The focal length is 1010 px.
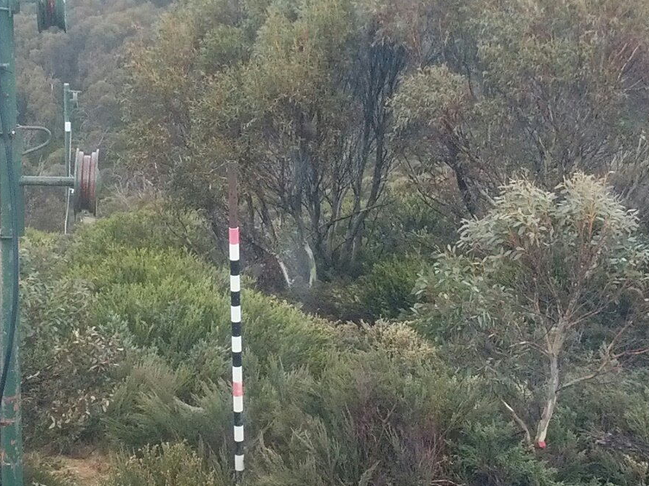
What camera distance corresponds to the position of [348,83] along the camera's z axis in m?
11.5

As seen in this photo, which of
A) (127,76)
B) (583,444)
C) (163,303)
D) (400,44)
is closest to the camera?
(583,444)

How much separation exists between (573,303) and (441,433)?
1.21 m

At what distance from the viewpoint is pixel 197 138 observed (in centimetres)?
1125

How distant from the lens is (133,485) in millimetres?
5071

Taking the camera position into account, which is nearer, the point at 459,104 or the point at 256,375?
the point at 256,375

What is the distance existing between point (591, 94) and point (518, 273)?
4360 millimetres

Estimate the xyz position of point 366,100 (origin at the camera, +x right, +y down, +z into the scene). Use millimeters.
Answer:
(482, -1661, 11732)

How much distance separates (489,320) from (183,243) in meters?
5.96

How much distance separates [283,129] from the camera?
1112cm

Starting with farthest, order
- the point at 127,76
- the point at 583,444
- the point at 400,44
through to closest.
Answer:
the point at 127,76 → the point at 400,44 → the point at 583,444

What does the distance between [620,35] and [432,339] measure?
476 centimetres

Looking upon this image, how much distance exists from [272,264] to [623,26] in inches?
187

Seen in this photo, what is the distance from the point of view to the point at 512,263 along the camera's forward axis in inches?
252

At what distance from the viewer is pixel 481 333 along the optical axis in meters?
6.55

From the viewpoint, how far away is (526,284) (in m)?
6.45

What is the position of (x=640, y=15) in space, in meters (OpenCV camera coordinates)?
(3.09, -2.25, 10.15)

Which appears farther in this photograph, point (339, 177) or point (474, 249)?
point (339, 177)

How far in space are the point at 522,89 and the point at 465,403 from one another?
5010 millimetres

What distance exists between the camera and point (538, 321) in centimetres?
649

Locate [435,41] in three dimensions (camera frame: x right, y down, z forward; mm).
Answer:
(1205, -2219, 11126)

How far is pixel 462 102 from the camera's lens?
1046cm

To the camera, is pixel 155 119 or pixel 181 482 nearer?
pixel 181 482
